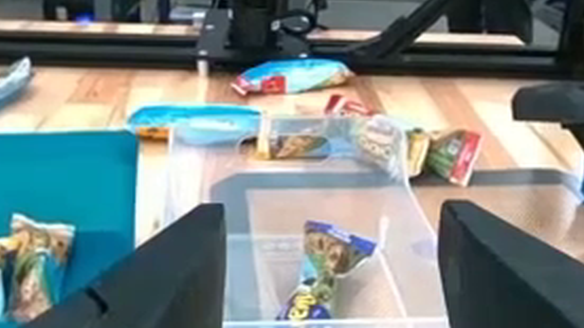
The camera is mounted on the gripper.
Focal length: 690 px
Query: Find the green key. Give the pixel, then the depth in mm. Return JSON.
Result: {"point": null, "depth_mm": null}
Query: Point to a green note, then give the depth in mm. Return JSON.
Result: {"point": null, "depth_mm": null}
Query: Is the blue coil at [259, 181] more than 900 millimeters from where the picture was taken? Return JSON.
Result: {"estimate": null}
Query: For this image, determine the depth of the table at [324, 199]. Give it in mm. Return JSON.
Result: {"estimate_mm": 504}
